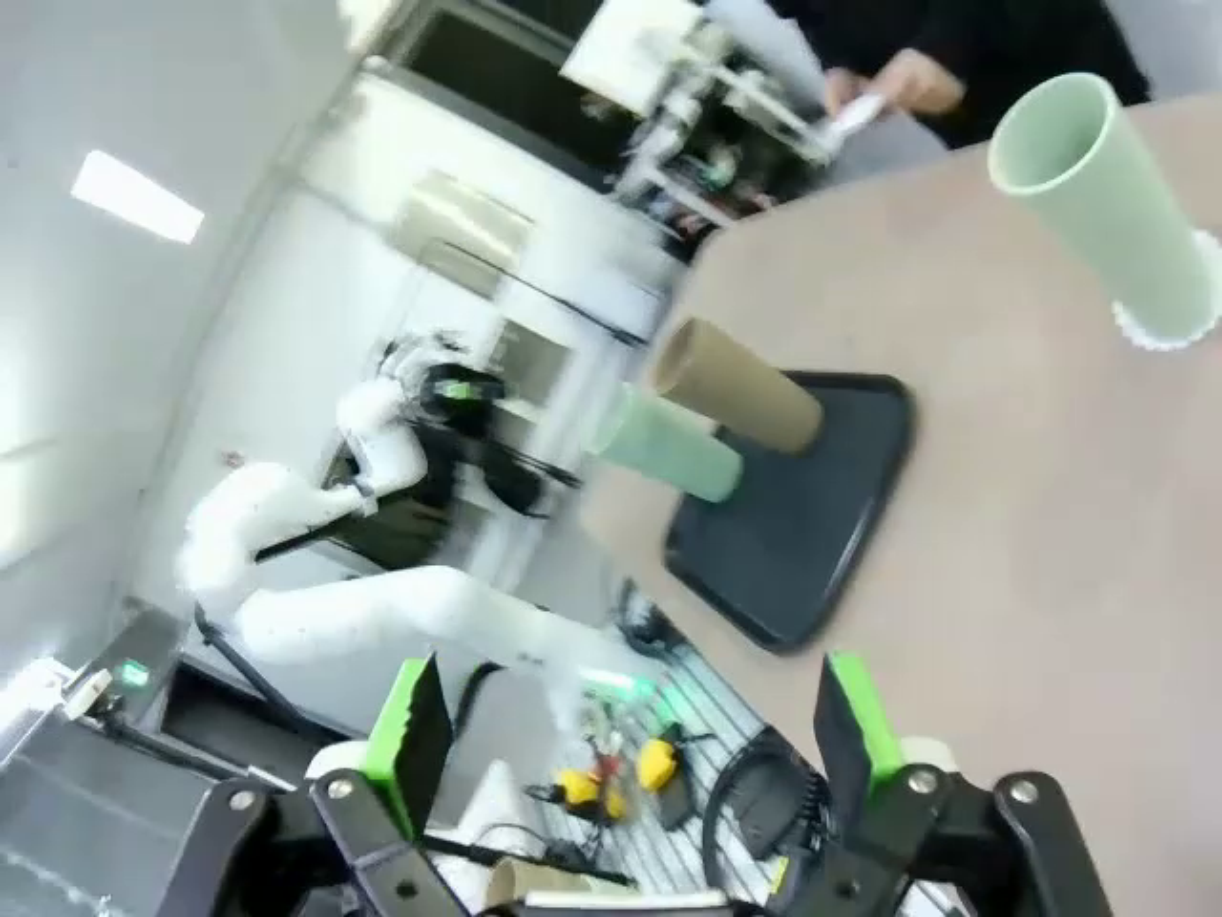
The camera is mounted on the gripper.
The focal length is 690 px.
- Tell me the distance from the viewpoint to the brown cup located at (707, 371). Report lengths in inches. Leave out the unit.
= 23.9
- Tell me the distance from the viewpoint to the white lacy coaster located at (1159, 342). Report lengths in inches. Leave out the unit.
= 13.1
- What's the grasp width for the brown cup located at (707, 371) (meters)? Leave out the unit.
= 0.070
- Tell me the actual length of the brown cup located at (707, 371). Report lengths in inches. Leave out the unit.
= 6.7
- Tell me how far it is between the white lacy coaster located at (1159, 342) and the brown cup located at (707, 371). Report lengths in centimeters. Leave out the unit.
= 37.9
